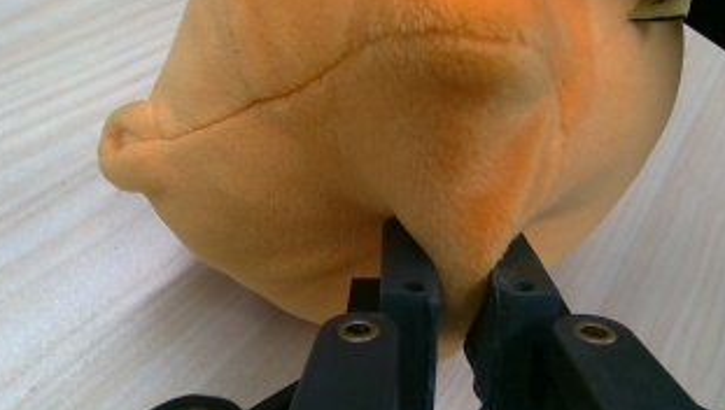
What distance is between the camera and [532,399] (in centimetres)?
7.7

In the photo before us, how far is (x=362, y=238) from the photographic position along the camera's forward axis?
100 mm

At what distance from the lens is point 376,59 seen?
0.07 m

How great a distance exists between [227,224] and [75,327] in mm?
73

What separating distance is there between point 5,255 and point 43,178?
0.03 meters

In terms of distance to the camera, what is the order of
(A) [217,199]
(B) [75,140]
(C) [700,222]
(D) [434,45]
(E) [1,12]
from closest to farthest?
1. (D) [434,45]
2. (A) [217,199]
3. (B) [75,140]
4. (E) [1,12]
5. (C) [700,222]

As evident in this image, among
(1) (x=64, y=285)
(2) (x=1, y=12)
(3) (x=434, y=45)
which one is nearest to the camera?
(3) (x=434, y=45)

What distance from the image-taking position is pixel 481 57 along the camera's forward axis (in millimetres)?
70

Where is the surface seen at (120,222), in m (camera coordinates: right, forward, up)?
(-0.076, 0.166, -0.006)

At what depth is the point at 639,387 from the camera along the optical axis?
0.06m

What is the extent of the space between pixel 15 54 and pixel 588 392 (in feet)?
0.72

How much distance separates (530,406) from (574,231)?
0.06m

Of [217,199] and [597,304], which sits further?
[597,304]

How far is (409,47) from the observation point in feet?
0.23

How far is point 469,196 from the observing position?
3.21 inches

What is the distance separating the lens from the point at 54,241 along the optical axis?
15.8 cm

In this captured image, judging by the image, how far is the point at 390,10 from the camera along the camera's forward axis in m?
0.07

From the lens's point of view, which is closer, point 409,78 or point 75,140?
point 409,78

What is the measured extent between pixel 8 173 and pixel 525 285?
0.16 meters

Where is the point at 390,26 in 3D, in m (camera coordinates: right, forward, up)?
(0.004, 0.072, 0.025)

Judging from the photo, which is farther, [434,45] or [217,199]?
[217,199]

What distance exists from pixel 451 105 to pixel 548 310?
3.4 cm

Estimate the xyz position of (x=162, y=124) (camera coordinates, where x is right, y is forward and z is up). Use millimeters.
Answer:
(-39, 103, 16)
